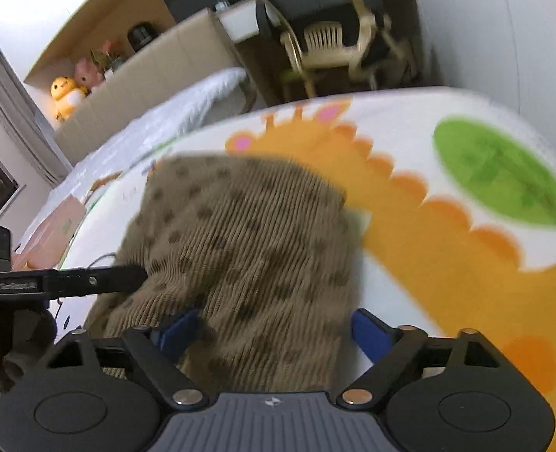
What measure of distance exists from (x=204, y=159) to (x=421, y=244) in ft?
0.540

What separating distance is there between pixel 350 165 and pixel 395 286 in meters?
0.130

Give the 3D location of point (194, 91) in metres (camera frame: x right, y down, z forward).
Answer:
(-0.339, -0.554, 1.050)

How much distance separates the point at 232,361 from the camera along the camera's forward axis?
0.118 m

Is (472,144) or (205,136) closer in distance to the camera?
(472,144)

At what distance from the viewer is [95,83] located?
5.490 feet

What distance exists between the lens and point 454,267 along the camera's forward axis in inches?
5.53

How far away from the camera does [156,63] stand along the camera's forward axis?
118.4 centimetres

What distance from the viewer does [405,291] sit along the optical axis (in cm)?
14.5

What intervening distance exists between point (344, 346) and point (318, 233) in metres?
0.061

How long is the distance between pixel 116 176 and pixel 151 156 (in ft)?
0.730

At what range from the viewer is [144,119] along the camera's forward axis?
1217 millimetres

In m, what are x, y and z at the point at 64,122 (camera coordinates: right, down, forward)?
(-1.444, -0.739, 1.468)

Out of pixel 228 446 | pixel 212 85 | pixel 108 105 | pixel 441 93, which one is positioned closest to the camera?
pixel 228 446

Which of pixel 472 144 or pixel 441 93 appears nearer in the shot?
pixel 472 144

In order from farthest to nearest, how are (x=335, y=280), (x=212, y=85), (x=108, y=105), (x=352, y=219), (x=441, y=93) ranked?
(x=108, y=105), (x=212, y=85), (x=441, y=93), (x=352, y=219), (x=335, y=280)

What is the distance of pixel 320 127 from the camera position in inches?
12.50

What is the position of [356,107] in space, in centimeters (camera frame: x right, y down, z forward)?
(9.5, -14.4, 31.7)

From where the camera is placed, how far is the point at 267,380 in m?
0.114

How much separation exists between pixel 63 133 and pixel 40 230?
55.46 inches

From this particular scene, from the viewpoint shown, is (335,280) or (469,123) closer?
(335,280)

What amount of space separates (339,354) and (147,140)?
862mm

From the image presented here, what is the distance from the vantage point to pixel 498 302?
0.116 m
